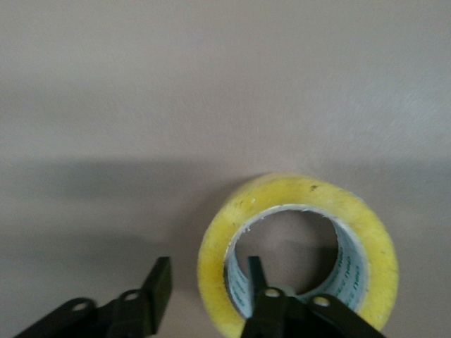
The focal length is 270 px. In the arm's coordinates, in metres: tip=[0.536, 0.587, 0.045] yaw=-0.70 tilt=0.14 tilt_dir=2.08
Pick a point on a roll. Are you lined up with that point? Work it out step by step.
Roll: at (208, 264)
Where the gripper would land: (209, 269)
Error right in the image: about 0.001 m
Error up in the image: about 0.008 m
Image right, in the arm's axes = (cos(yaw), sin(yaw)) = (cos(-0.70), sin(-0.70)) = (0.765, -0.644)
Image up, in the arm's axes = (-sin(yaw), cos(yaw)) = (0.644, 0.765)
Move = error right * image right + error up * image up = 0.001 * (0.765, -0.644) + 0.008 * (0.644, 0.765) = (0.006, 0.005) m
Goal = tip + move = (0.536, 0.587) + (0.006, 0.005) = (0.542, 0.592) m
Length of the move = sqrt(0.006^2 + 0.005^2) = 0.008 m
Lined up (within 0.02 m)? 0.008 < 0.02, so yes
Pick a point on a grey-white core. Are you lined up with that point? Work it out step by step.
Grey-white core: at (349, 266)
Where the gripper would land: (209, 269)
Error right in the image: about 0.085 m
Error up in the image: about -0.002 m
Image right, in the arm's axes = (cos(yaw), sin(yaw)) = (cos(-0.70), sin(-0.70)) = (0.765, -0.644)
Image up, in the arm's axes = (-sin(yaw), cos(yaw)) = (0.644, 0.765)
Move = error right * image right + error up * image up = 0.085 * (0.765, -0.644) + (-0.002) * (0.644, 0.765) = (0.064, -0.056) m
Goal = tip + move = (0.536, 0.587) + (0.064, -0.056) = (0.600, 0.531) m
Length of the move = sqrt(0.064^2 + (-0.056)^2) = 0.085 m
Lined up (within 0.02 m)? 0.085 >= 0.02, so no
